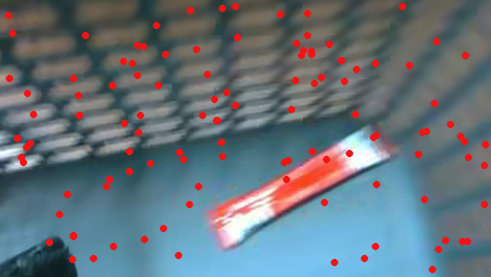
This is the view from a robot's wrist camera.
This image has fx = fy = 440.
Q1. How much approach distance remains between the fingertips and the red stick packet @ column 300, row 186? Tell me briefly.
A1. Looks like 0.230 m.

